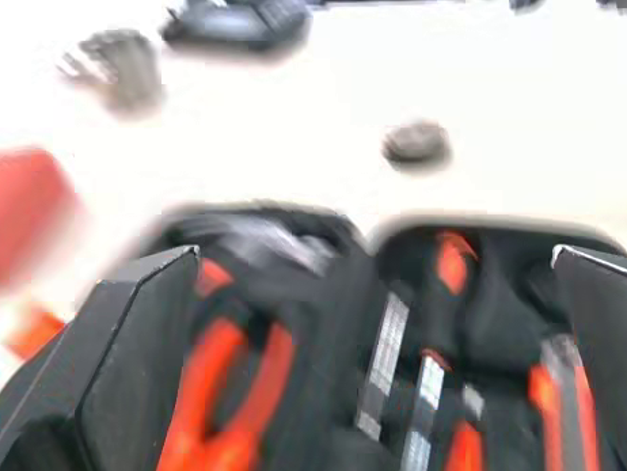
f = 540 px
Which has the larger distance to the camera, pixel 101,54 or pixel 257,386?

pixel 101,54

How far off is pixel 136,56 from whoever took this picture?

56.6 cm

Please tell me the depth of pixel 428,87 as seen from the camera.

52.4 cm

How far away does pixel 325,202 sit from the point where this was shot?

40.8 cm

